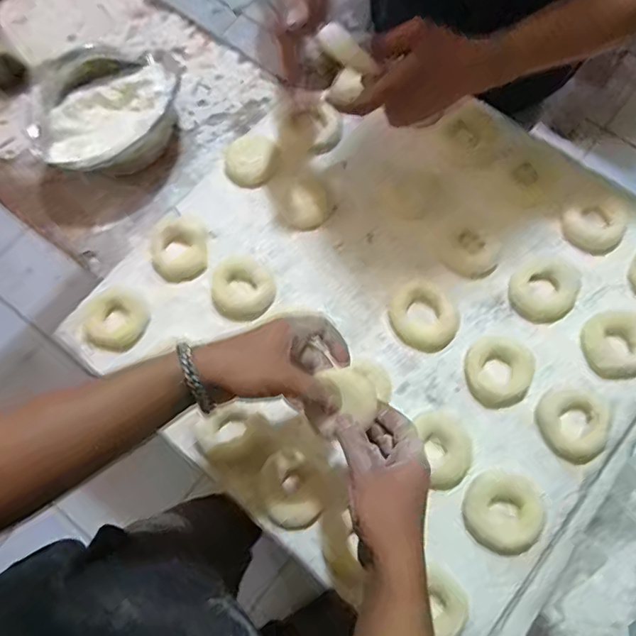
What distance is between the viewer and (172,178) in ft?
2.517

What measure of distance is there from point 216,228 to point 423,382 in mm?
318

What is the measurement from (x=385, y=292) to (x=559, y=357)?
209 mm

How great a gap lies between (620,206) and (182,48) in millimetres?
658

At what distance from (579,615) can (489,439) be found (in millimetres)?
210

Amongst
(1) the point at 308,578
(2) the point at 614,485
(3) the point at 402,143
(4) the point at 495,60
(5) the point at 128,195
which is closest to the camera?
(4) the point at 495,60

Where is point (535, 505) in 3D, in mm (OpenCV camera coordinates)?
(222, 192, 550)

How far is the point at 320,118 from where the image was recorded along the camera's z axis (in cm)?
70.5

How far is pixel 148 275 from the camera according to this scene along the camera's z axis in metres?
0.671

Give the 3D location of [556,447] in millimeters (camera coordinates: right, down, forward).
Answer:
(254, 138, 573)

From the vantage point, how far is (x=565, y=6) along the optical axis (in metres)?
0.501

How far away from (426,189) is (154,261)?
352 mm

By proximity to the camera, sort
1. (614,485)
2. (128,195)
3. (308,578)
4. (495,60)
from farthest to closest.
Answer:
(308,578)
(128,195)
(614,485)
(495,60)

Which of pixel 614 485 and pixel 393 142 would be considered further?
pixel 393 142

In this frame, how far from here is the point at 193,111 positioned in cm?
80.2

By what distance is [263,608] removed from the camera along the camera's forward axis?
1301mm

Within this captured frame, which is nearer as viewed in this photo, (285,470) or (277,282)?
(285,470)

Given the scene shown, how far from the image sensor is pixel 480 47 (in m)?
0.513

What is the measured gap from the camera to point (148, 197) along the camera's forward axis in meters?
0.768

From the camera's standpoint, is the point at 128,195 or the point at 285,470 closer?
the point at 285,470

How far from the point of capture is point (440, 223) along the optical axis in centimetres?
66.1

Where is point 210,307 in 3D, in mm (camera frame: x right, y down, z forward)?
(-131, -12, 654)

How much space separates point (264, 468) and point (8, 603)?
0.288m
